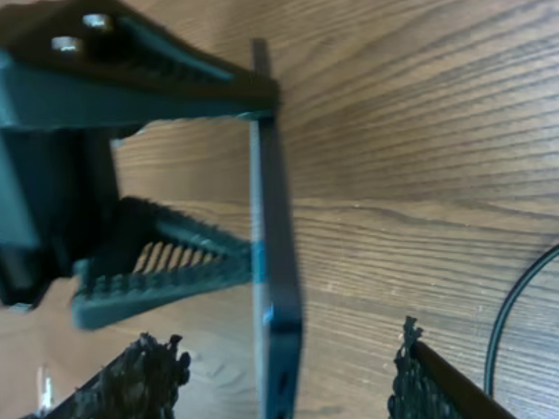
depth reading for the surface at (431, 82):
28 cm.
camera range to the surface at (281, 378):
10 cm.
distance camera to the surface at (529, 2):
23 cm.
the surface at (54, 13) depth (from camera):
13 cm.
depth separation the surface at (298, 202) to the surface at (71, 360):
38 cm.
3D distance between the surface at (71, 360) and the surface at (431, 82):
71 cm.
point-to-point distance the surface at (54, 13)–the surface at (352, 165):
23 cm.
the surface at (352, 165) z distance from camera:
32 cm.
